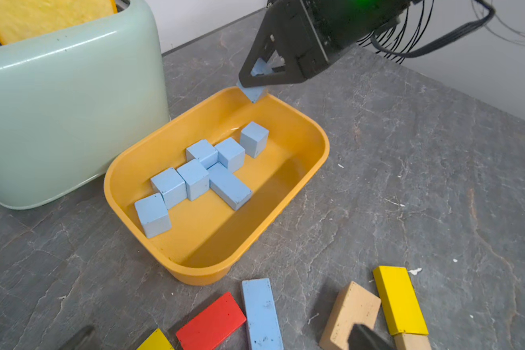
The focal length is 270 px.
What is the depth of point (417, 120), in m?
0.457
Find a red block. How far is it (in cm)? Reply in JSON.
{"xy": [219, 320], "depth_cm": 24.5}
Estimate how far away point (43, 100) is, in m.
0.237
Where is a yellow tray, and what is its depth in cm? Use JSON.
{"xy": [214, 234], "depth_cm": 30.8}
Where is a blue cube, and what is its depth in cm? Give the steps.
Position in the image: (150, 207)
Edges: (146, 197), (160, 233)
Size in pixels = √((160 - 146)² + (233 - 197)²) = 39 px
True size ≈ 4.0 cm
Distance from the camera = focal length × true size / size in pixels = 270 × 4.0 / 39 = 27.7 cm
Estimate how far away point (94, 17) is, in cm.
26.1
